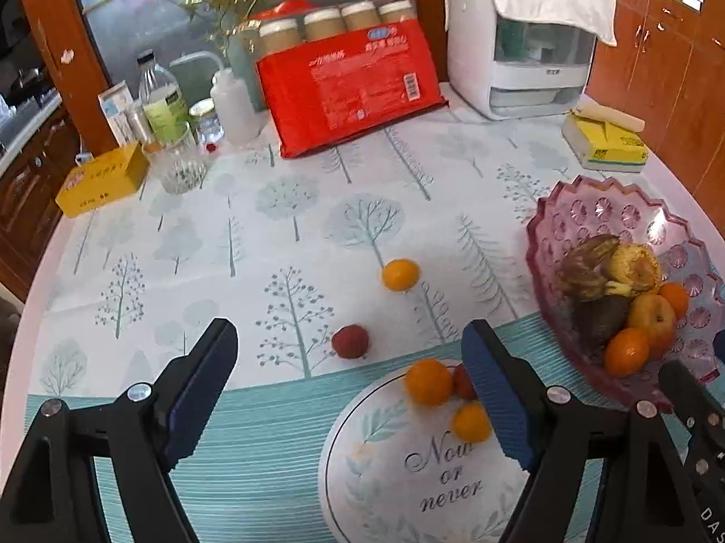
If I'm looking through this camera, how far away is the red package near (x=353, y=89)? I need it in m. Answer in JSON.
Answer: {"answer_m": 0.458}
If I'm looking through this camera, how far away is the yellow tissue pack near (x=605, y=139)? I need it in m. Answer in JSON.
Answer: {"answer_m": 0.391}
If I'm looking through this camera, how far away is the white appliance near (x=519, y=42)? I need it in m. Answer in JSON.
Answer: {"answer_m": 0.410}
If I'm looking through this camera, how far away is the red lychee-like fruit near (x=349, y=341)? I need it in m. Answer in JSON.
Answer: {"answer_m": 0.279}
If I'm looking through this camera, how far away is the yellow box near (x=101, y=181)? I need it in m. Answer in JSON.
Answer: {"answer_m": 0.468}
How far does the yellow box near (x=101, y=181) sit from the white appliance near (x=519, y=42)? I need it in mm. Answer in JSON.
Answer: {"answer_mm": 713}
